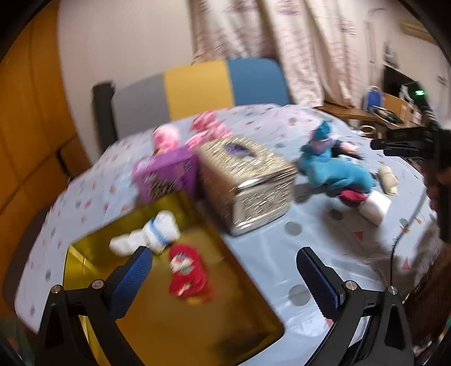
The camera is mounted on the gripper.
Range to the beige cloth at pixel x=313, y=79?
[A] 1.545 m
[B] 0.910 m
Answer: B
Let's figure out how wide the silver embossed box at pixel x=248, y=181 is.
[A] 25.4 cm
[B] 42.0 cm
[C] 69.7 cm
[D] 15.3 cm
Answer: D
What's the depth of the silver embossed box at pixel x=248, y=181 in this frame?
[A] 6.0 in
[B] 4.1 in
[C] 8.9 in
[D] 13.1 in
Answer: C
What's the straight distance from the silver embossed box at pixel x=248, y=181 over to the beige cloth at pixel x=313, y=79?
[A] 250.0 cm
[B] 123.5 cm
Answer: B
